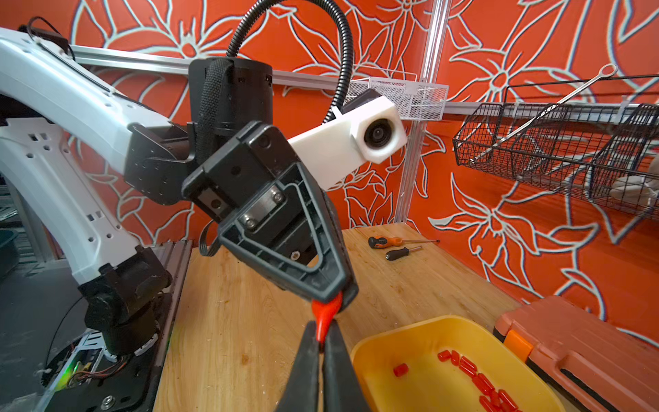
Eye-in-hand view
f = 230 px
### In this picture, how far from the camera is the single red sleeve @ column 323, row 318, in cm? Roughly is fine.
9 centimetres

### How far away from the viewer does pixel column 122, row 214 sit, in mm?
591 millimetres

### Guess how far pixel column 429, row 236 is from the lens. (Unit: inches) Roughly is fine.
32 inches

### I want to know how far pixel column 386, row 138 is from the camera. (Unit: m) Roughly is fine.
0.19 metres

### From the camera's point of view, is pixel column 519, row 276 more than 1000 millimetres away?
no

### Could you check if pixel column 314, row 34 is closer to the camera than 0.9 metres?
yes

